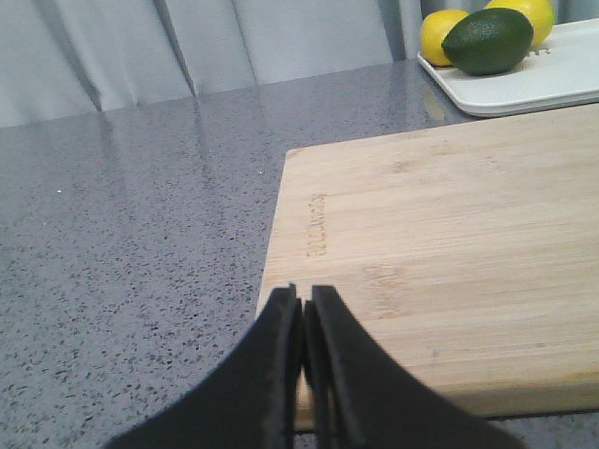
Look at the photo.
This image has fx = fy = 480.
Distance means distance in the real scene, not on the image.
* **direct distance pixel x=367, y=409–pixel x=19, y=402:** 199 mm
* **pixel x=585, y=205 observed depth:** 233 mm
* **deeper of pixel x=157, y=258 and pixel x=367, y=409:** pixel x=157, y=258
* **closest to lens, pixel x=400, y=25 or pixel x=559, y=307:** pixel x=559, y=307
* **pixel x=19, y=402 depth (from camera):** 210 mm
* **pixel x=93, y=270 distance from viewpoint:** 296 mm
